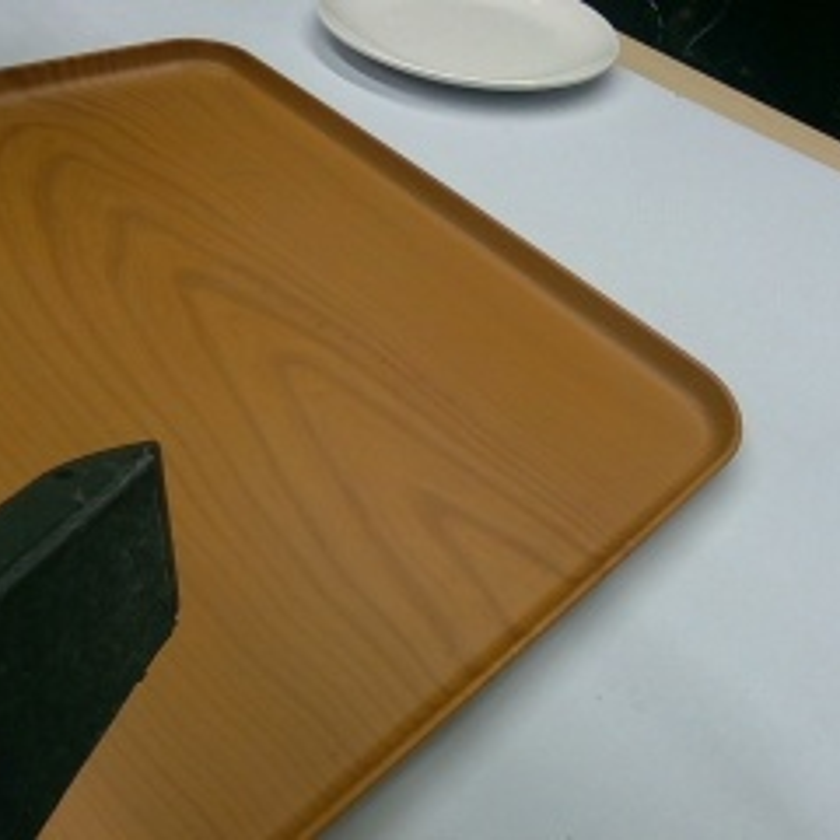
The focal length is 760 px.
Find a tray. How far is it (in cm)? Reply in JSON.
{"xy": [92, 253], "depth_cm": 30.4}
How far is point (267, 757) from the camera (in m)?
0.188
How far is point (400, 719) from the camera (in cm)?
19.8
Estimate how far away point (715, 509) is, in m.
0.265
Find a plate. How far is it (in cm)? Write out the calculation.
Pixel: (495, 43)
Endpoints: (344, 45), (617, 45)
Apparent size = 617 - 344 = 273 px
Physical size ≈ 17.9 cm
Depth = focal length · physical size / apparent size = 760 · 17.9 / 273 = 49.8 cm
